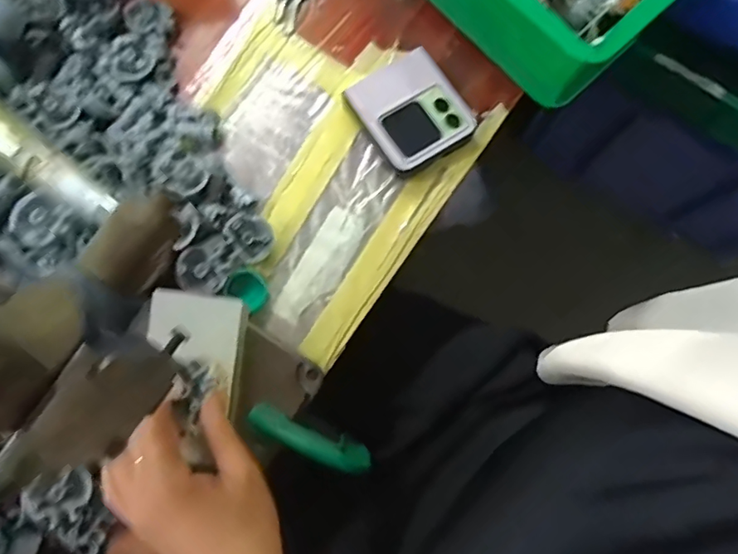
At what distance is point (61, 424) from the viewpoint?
0.183 m

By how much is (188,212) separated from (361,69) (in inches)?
7.66

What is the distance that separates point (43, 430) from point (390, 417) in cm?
37.6

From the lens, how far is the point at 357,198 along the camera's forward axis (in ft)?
1.405

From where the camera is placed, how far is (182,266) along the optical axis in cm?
38.8

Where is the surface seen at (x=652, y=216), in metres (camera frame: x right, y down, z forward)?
(0.614, -0.130, 1.145)

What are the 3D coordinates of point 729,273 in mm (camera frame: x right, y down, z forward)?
(751, -8, 1101)

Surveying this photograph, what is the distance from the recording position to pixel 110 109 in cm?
42.0

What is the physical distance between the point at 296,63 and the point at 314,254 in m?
0.169

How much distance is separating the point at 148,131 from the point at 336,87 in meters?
0.158

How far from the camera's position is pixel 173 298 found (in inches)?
14.02

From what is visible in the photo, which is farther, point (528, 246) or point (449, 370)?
point (528, 246)

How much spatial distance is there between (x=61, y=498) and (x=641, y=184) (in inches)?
45.03

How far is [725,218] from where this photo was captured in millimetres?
1056

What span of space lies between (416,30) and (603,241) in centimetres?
92.1

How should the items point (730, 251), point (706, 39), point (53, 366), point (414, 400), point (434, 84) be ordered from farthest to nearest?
point (730, 251), point (706, 39), point (414, 400), point (434, 84), point (53, 366)

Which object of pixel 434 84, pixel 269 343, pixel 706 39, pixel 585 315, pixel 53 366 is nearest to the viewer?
pixel 53 366

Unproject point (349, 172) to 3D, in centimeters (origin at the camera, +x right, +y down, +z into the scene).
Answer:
(-1.6, -8.5, 43.1)

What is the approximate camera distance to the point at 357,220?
1.390ft

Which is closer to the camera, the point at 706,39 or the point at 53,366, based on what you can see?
the point at 53,366

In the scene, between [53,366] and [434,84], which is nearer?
[53,366]

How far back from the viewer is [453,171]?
1.427 ft

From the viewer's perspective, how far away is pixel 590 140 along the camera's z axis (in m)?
1.106
